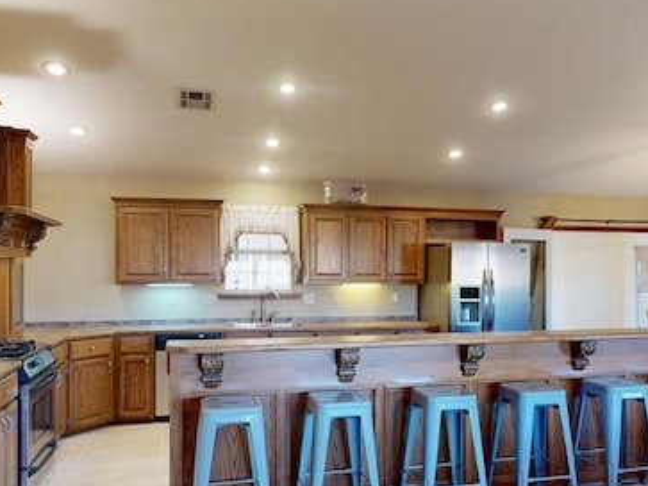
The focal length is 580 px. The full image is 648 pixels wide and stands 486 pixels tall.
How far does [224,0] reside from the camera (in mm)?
3376

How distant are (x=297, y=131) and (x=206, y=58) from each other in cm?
128

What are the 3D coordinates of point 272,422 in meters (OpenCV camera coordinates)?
(-0.29, 1.00, 3.15)

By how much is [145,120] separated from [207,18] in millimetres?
1476

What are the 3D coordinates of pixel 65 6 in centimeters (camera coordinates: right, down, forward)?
(-147, -134, 337)

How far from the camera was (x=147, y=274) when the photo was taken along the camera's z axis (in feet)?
18.3

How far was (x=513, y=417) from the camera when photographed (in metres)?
3.42

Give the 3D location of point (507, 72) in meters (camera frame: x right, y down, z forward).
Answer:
(1.34, -1.23, 4.20)

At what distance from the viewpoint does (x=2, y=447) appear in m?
3.12

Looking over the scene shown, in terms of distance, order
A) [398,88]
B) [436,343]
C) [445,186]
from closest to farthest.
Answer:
[436,343] → [398,88] → [445,186]

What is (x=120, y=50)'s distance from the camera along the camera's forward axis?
380cm

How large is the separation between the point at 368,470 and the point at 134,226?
11.9 feet

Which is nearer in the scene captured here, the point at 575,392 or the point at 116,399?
the point at 575,392

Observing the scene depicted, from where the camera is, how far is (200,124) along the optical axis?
191 inches

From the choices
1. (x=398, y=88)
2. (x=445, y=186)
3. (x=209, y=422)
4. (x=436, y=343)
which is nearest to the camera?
(x=209, y=422)

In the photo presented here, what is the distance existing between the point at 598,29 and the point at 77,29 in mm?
3279

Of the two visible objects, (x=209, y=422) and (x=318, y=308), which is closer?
(x=209, y=422)

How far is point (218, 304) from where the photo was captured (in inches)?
238

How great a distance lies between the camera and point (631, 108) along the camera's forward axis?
4863 mm

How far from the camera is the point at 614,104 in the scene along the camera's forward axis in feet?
15.7

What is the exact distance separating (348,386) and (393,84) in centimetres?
233

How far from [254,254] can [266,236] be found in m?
0.23

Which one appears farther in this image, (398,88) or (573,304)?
(573,304)
